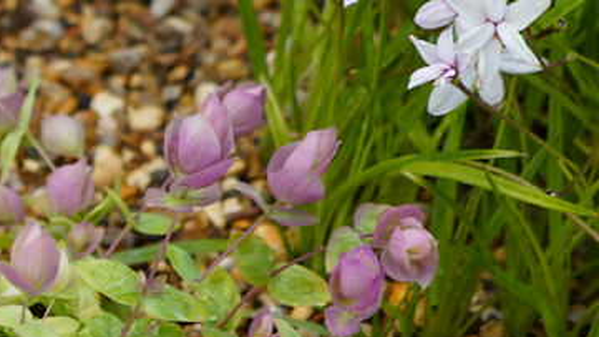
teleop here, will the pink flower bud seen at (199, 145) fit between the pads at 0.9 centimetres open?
no
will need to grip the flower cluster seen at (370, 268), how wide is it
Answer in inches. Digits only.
1.2
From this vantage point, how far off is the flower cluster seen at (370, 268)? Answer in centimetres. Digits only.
52.1
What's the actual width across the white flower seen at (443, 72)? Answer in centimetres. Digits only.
2.2
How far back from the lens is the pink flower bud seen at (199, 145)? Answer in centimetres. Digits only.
51.5
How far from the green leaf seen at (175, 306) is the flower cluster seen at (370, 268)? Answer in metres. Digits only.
0.061
